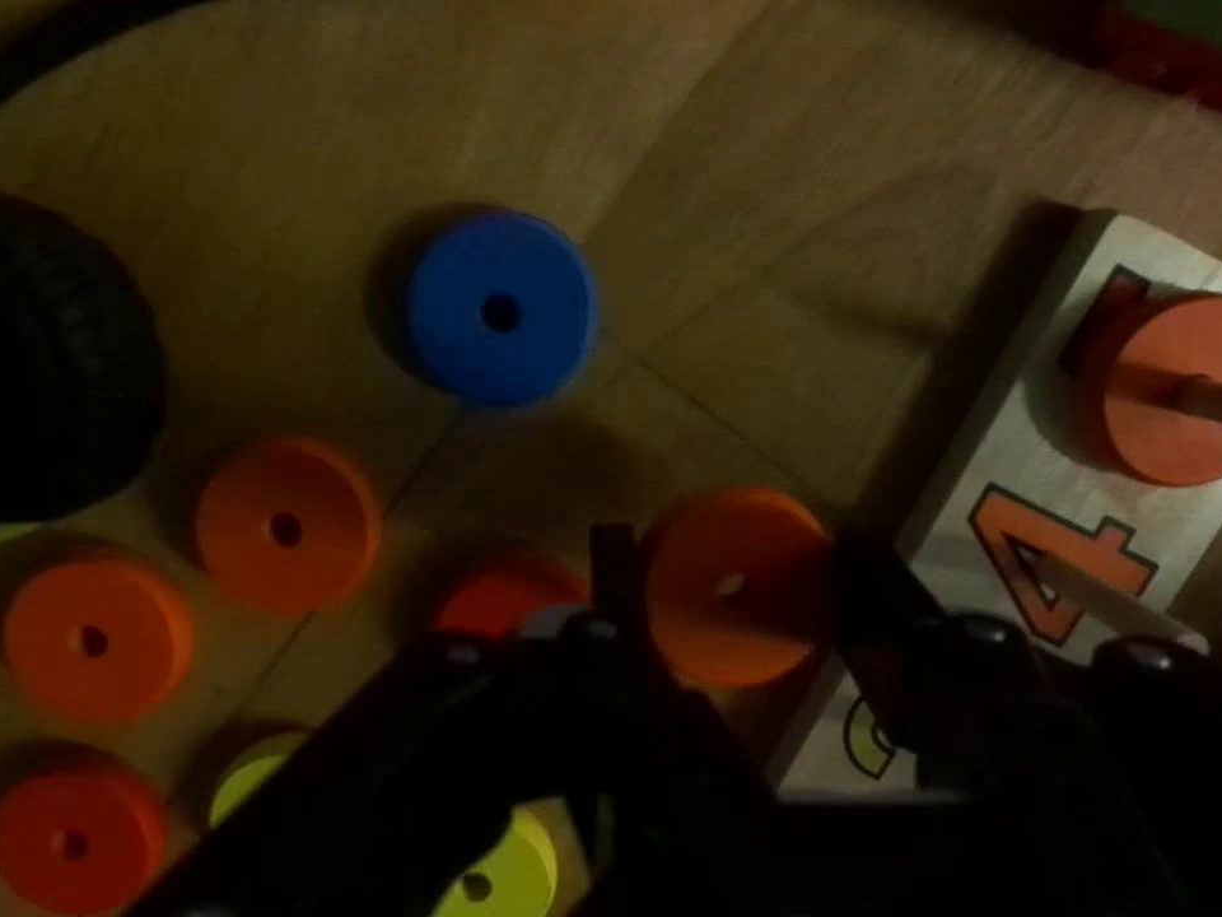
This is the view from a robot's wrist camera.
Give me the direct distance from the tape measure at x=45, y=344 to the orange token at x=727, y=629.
12.7 centimetres
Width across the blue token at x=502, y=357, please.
3.9 centimetres
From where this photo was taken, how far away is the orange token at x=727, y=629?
16.3 centimetres
